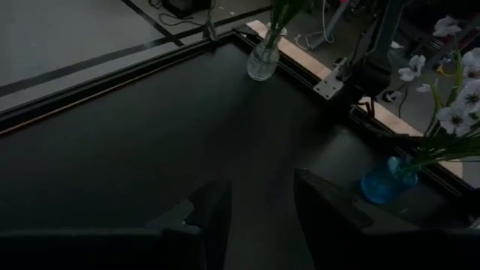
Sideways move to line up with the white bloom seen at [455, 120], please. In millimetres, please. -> right 225 mm
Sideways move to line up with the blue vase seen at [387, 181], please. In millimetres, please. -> right 267 mm
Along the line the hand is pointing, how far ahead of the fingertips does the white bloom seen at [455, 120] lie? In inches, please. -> 6.3 in
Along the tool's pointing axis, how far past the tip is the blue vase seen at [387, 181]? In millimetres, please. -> 309 mm
